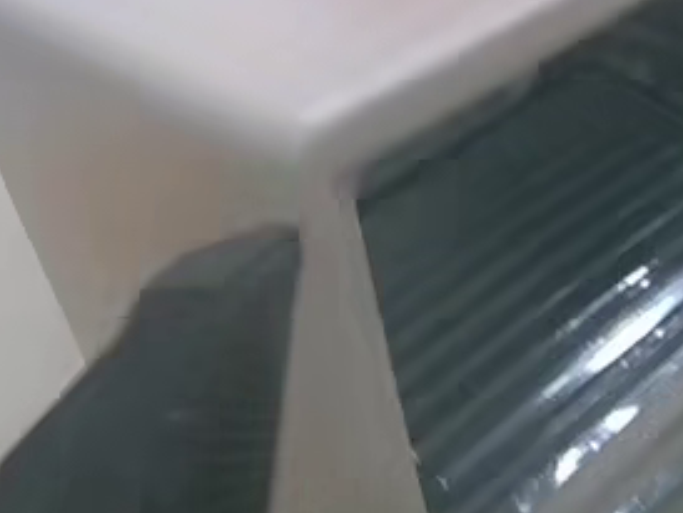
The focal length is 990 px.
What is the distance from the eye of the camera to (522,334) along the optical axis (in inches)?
13.21

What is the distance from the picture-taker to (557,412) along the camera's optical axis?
1.000ft

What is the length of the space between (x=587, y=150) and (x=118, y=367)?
14.25 inches

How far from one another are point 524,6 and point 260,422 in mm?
119

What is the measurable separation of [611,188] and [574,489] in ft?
0.530

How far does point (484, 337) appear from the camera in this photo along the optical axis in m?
0.337

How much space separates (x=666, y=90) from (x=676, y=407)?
0.182 metres

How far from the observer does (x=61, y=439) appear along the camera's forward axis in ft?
0.241

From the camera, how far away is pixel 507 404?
1.022ft

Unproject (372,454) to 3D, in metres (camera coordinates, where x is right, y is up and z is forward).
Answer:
(0.007, -0.040, 0.202)

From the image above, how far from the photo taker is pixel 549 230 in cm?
37.8

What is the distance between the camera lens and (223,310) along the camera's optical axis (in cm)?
8.3

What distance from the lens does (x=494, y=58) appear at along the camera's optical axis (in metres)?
0.177

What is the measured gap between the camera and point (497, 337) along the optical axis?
1.104 ft

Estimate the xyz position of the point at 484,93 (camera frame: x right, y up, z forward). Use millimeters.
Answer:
(27, 30, 180)

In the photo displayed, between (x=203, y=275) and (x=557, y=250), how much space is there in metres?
0.294

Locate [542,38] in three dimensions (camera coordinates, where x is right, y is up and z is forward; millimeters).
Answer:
(38, 42, 182)
